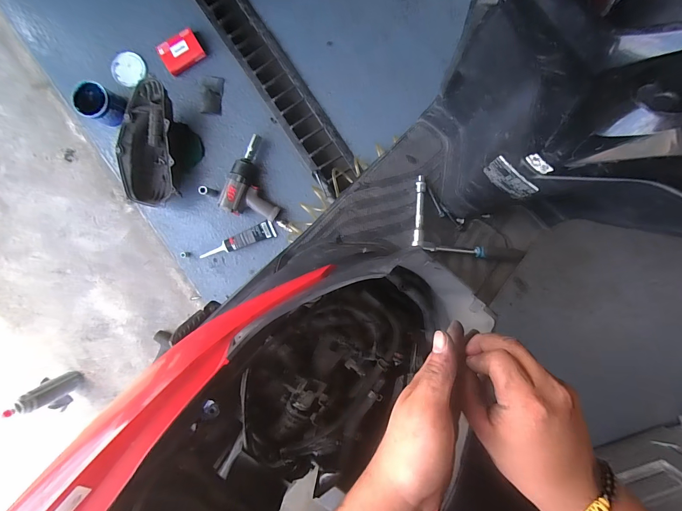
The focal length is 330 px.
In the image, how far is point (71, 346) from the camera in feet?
3.645

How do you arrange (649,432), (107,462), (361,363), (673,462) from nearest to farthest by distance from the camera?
(107,462)
(361,363)
(673,462)
(649,432)

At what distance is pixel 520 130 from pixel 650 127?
0.453 feet

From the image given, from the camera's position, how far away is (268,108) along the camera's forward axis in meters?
1.001

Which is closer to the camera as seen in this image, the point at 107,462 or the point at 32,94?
the point at 107,462

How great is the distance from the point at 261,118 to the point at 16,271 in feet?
3.177

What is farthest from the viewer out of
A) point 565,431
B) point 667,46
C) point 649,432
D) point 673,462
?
point 649,432

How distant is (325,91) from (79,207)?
858 millimetres

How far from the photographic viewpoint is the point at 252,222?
1022 millimetres

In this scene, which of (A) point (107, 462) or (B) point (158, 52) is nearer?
(A) point (107, 462)

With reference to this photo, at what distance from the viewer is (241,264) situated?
3.394 feet

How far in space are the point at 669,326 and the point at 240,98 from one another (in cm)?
145.5

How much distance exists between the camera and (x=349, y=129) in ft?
3.283

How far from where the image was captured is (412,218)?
0.716 metres

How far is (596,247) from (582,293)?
14.3 centimetres

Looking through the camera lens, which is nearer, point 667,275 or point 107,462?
point 107,462

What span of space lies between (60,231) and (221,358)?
3.411ft

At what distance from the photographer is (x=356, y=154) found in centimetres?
99.7

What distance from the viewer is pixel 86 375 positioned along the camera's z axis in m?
1.078

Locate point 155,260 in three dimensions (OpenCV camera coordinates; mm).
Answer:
(-579, 14, 1022)

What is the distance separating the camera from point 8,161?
3.411 ft

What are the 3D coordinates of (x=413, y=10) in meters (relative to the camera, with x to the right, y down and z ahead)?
(0.211, -0.711, 0.945)

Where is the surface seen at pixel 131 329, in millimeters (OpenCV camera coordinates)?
(-685, 243, 1065)
